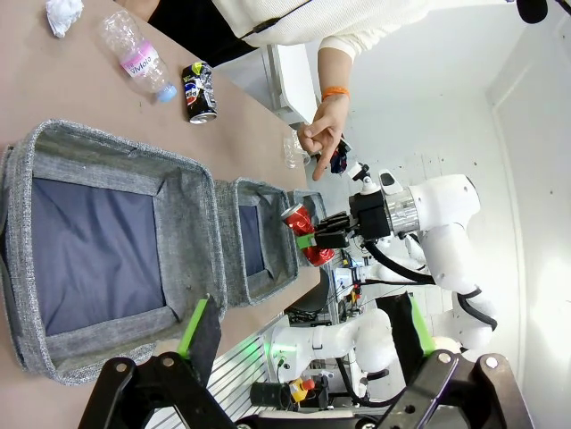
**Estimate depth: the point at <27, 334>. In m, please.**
0.184 m, roughly.

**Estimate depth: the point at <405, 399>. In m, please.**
0.076 m, roughly.

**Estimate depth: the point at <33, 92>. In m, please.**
0.258 m, roughly.

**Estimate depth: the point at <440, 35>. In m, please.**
2.089 m, roughly.

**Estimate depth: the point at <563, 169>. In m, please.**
1.919 m, roughly.

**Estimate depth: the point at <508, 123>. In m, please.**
2.787 m, roughly.

